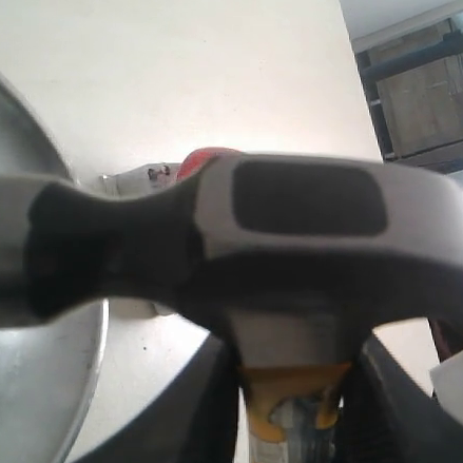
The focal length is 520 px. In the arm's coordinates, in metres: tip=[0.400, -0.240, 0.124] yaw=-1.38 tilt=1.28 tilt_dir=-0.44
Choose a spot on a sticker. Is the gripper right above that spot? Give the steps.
Sticker: at (285, 451)
Where the gripper would land: left of the picture
Offset right in the picture ≈ -0.004 m
Offset up in the picture ≈ -0.017 m
Picture right, in the arm's axes = (cos(yaw), sin(yaw)) = (cos(-1.38), sin(-1.38)) = (0.190, -0.982)
Picture up, in the arm's axes = (-sin(yaw), cos(yaw)) = (0.982, 0.190)
Move = offset right * picture right + offset up * picture up = -0.004 * (0.190, -0.982) + (-0.017) * (0.982, 0.190) = (-0.017, 0.001) m
Target = tip + move = (0.400, -0.240) + (-0.017, 0.001) = (0.383, -0.239) m
Length of the move = sqrt((-0.017)^2 + 0.001^2) = 0.017 m
Lined up (within 0.02 m)? 0.017 < 0.02, so yes
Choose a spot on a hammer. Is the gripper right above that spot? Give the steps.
Hammer: at (302, 242)
Where the gripper would land: left of the picture
Offset right in the picture ≈ -0.057 m (measured in the arm's xy plane; from this camera angle, the point appears right of the landing spot)
Offset up in the picture ≈ -0.002 m
Picture right, in the arm's axes = (cos(yaw), sin(yaw)) = (cos(-1.38), sin(-1.38)) = (0.190, -0.982)
Picture up, in the arm's axes = (-sin(yaw), cos(yaw)) = (0.982, 0.190)
Move = offset right * picture right + offset up * picture up = -0.057 * (0.190, -0.982) + (-0.002) * (0.982, 0.190) = (-0.013, 0.056) m
Target = tip + move = (0.400, -0.240) + (-0.013, 0.056) = (0.387, -0.184) m
Length of the move = sqrt((-0.013)^2 + 0.056^2) = 0.057 m
Lined up (within 0.02 m)? 0.057 >= 0.02, so no
